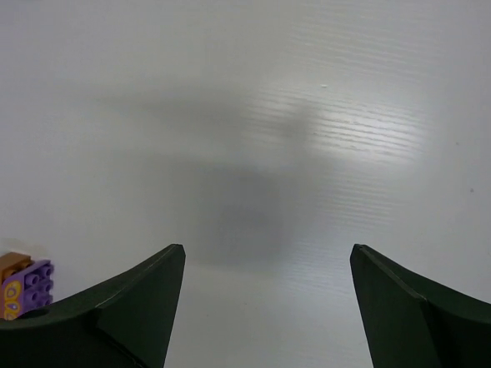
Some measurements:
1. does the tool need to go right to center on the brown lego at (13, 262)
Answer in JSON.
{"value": false}
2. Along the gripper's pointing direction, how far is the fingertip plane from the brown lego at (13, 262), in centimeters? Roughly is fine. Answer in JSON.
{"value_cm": 7}
